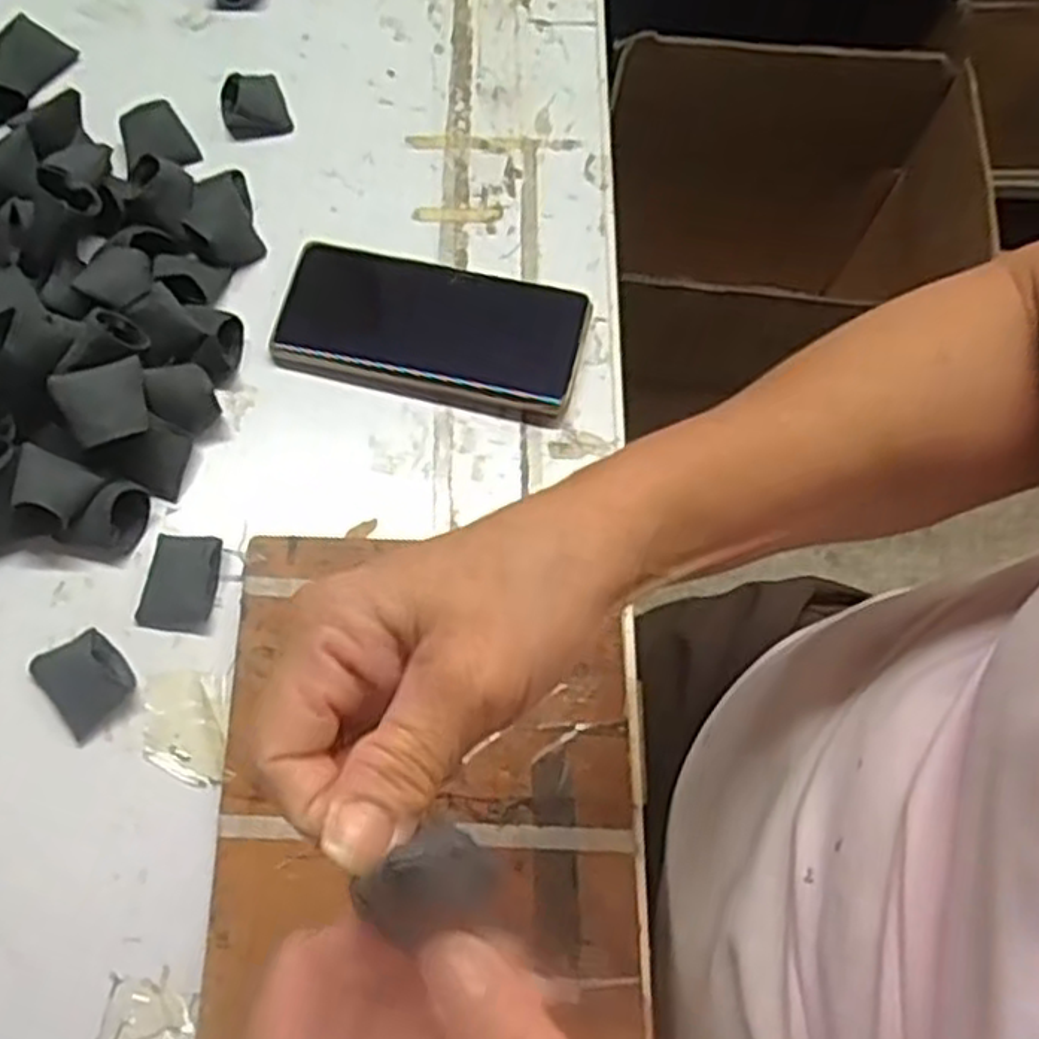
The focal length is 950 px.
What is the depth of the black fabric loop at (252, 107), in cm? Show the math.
Edge pixels: (220, 110), (289, 110)
True size parallel to the image plane: about 4.2 cm
Size in the image = 289 - 220 = 69 px
Distance = focal length * true size / size in the image = 950 * 4.2 / 69 = 57.8 cm
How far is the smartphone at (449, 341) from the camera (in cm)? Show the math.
Edge pixels: (282, 302), (578, 361)
True size parallel to the image plane: about 16.3 cm
Size in the image = sqrt((578 - 282)^2 + (361 - 302)^2) = 302 px
Distance = focal length * true size / size in the image = 950 * 16.3 / 302 = 51.3 cm
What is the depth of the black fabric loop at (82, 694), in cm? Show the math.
Edge pixels: (54, 647), (110, 725)
True size parallel to the image plane: about 4.4 cm
Size in the image = sqrt((110 - 54)^2 + (725 - 647)^2) = 96 px
Distance = focal length * true size / size in the image = 950 * 4.4 / 96 = 43.5 cm
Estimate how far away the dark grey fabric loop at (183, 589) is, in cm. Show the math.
Edge pixels: (178, 535), (178, 632)
True size parallel to the image plane: about 4.7 cm
Size in the image = 632 - 535 = 97 px
Distance = focal length * true size / size in the image = 950 * 4.7 / 97 = 46.0 cm
